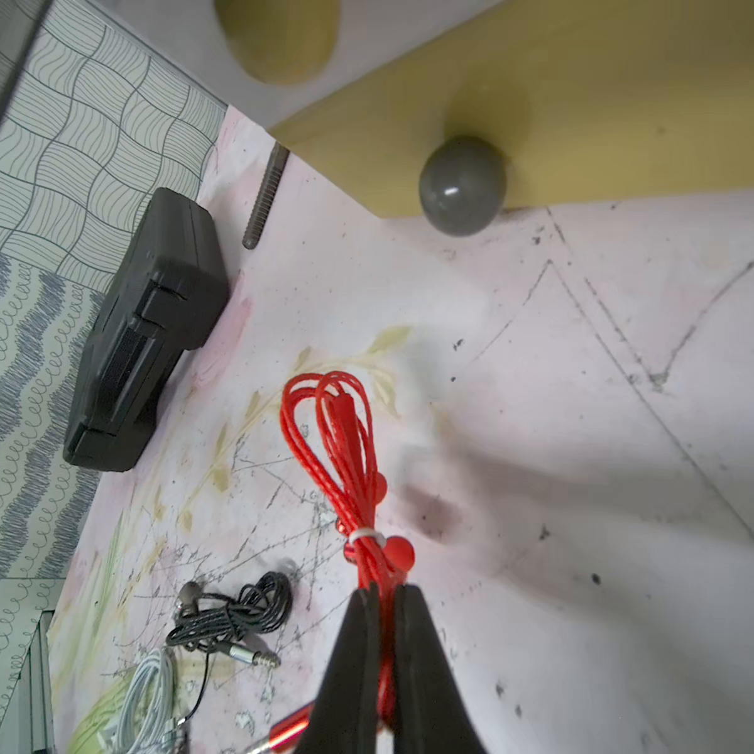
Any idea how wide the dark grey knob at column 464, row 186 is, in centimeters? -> About 3 cm
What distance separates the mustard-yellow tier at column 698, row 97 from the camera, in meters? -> About 0.09 m
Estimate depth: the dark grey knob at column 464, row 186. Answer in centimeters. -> About 13 cm
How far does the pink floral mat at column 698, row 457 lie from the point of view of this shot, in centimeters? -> About 10 cm
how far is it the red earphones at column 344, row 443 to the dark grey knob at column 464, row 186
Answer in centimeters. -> About 8 cm
